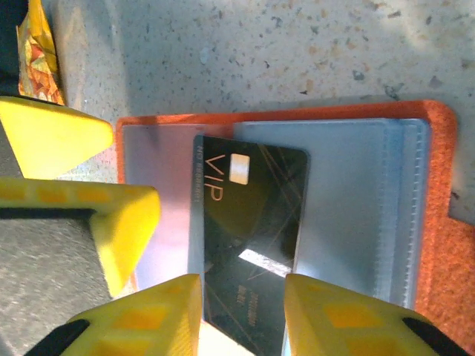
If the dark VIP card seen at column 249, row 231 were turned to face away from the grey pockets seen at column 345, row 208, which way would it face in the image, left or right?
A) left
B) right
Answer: A
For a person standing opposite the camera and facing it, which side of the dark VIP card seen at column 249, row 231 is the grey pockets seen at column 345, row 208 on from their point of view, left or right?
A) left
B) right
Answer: A
